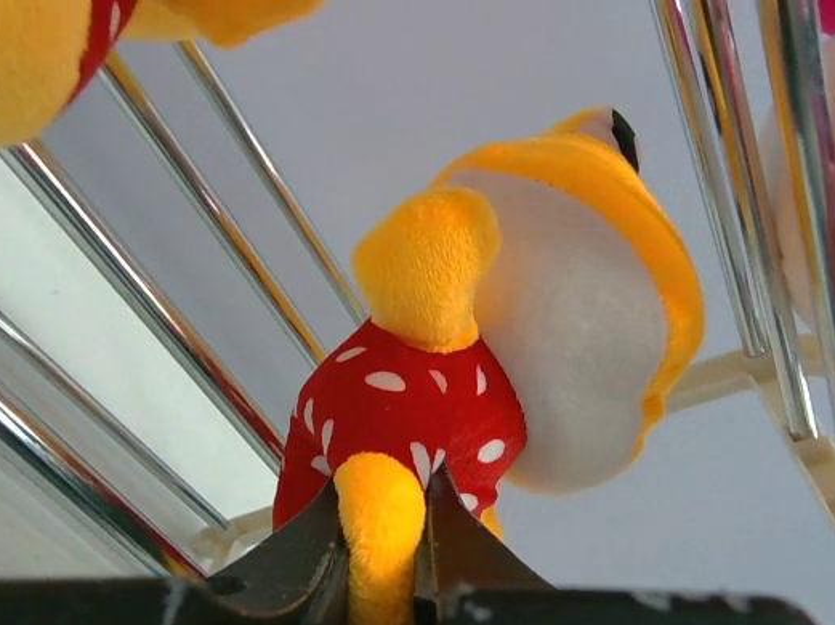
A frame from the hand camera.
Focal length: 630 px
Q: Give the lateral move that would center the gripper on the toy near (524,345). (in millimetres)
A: 29 millimetres right.
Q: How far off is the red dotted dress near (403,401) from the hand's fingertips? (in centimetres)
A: 3 centimetres.
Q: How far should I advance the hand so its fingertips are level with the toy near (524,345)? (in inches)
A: 1 inch.
